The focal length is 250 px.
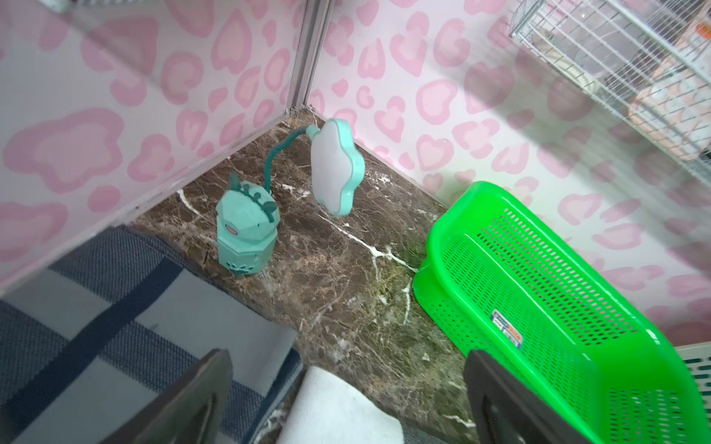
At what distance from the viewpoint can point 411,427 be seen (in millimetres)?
264

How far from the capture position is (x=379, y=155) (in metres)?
0.525

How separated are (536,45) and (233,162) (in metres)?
0.386

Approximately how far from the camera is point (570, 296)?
41.1 cm

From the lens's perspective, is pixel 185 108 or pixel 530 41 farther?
pixel 185 108

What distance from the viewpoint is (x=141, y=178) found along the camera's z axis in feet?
1.049

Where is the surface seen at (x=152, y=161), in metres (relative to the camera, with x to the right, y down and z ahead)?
(-0.254, -0.073, 0.322)

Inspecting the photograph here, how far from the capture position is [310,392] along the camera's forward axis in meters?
0.236

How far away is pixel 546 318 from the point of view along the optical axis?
0.428 metres

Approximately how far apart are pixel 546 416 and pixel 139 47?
1.270 feet

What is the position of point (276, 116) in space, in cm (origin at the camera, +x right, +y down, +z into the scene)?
(-13.7, -18.6, 47.2)

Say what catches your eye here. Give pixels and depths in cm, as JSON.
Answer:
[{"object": "teal desk lamp", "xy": [243, 234], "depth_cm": 23.2}]

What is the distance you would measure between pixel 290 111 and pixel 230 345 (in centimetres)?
40.8

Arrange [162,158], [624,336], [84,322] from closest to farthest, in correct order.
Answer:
[84,322]
[162,158]
[624,336]

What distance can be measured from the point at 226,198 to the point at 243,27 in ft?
0.882

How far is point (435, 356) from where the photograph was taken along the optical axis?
1.034 feet

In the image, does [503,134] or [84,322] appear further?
[503,134]

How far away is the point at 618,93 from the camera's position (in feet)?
0.783
